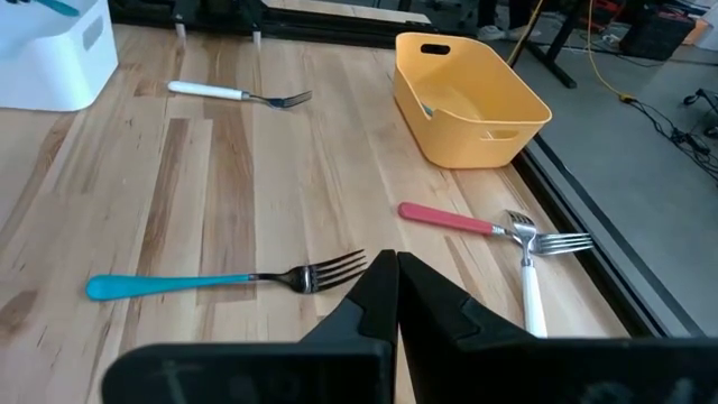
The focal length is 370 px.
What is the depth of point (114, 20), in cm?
51.3
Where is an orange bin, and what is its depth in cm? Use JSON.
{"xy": [454, 122], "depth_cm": 37.7}
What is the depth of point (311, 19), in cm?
61.7
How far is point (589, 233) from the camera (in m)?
0.38
